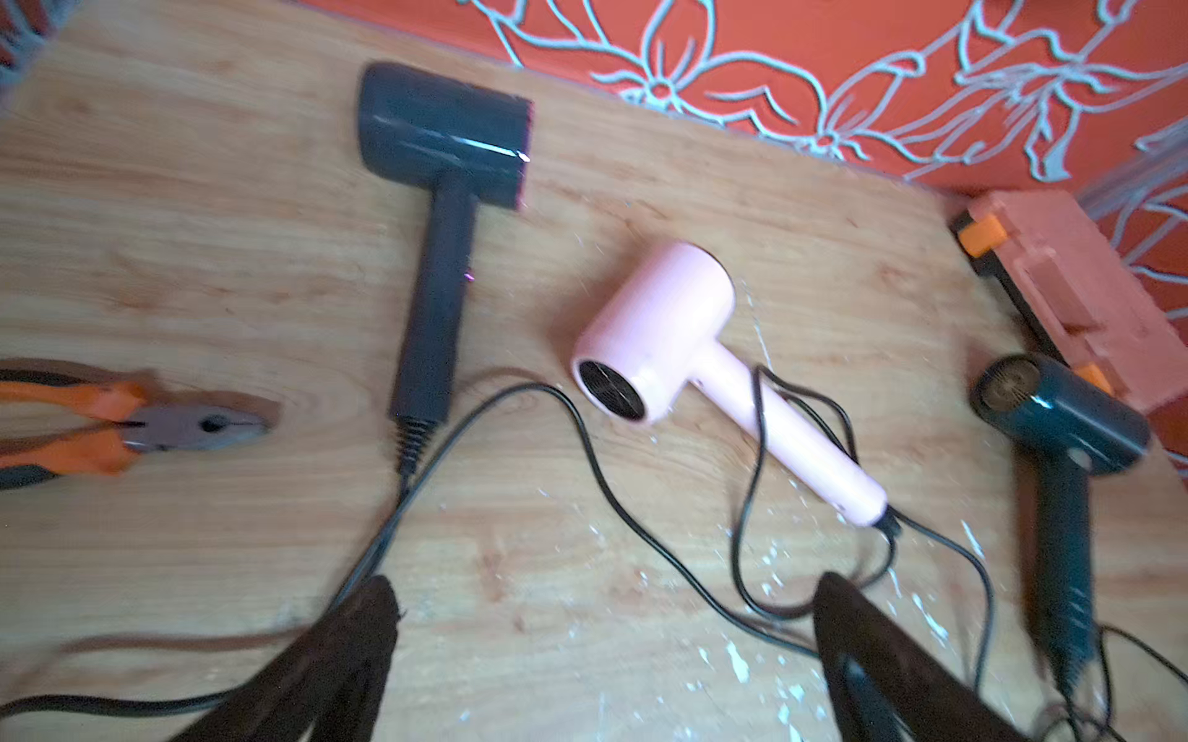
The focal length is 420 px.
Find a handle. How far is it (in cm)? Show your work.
Location: (435, 313)
Edge pixels: (416, 419), (467, 176)
Span in pixels = √((467 - 416)² + (419 - 176)²) = 248 px
Actual span ≈ 15.9 cm
Depth = focal length · actual span / span in pixels = 420 · 15.9 / 248 = 26.9 cm
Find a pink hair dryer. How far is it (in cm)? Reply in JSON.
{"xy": [649, 346], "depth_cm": 25.1}
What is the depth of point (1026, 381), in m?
0.382
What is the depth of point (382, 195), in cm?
31.4
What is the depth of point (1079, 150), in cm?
56.3
